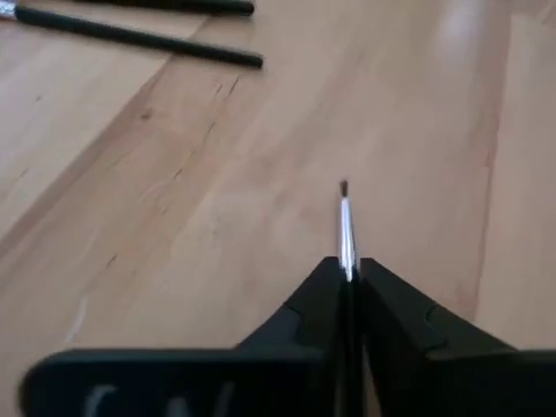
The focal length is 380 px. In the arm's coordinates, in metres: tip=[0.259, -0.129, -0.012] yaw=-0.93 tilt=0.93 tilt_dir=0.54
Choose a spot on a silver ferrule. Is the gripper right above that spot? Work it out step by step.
Silver ferrule: at (346, 257)
Going straight down, the gripper lands at: (351, 277)
Gap right in the image ≈ -0.001 m
Gap up in the image ≈ 0.005 m
Image right, in the arm's axes = (cos(yaw), sin(yaw)) = (cos(-0.93), sin(-0.93)) = (0.598, -0.802)
Image up, in the arm's axes = (-sin(yaw), cos(yaw)) = (0.802, 0.598)
Move = gap right × image right + gap up × image up = -0.001 × (0.598, -0.802) + 0.005 × (0.802, 0.598) = (0.003, 0.004) m
Goal = tip + move = (0.259, -0.129) + (0.003, 0.004) = (0.262, -0.125) m
Distance to move = √(0.003² + 0.004²) = 0.005 m
Lined up (within 0.02 m)? 0.005 < 0.02, so yes
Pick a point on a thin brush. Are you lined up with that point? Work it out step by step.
Thin brush: at (346, 226)
Going straight down, the gripper lands at: (351, 277)
Gap right in the image ≈ -0.001 m
Gap up in the image ≈ 0.017 m
Image right, in the arm's axes = (cos(yaw), sin(yaw)) = (cos(-0.93), sin(-0.93)) = (0.598, -0.802)
Image up, in the arm's axes = (-sin(yaw), cos(yaw)) = (0.802, 0.598)
Move = gap right × image right + gap up × image up = -0.001 × (0.598, -0.802) + 0.017 × (0.802, 0.598) = (0.013, 0.011) m
Goal = tip + move = (0.259, -0.129) + (0.013, 0.011) = (0.272, -0.118) m
Distance to move = √(0.013² + 0.011²) = 0.017 m
Lined up (within 0.02 m)? 0.017 < 0.02, so yes
